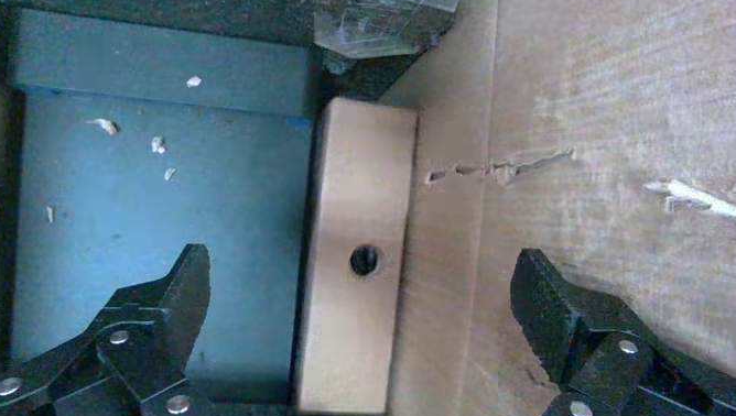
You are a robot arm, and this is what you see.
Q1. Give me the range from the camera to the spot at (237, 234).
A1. 298 millimetres

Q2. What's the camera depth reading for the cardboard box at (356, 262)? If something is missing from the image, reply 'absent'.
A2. 275 millimetres

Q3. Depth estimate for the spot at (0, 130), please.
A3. 288 millimetres

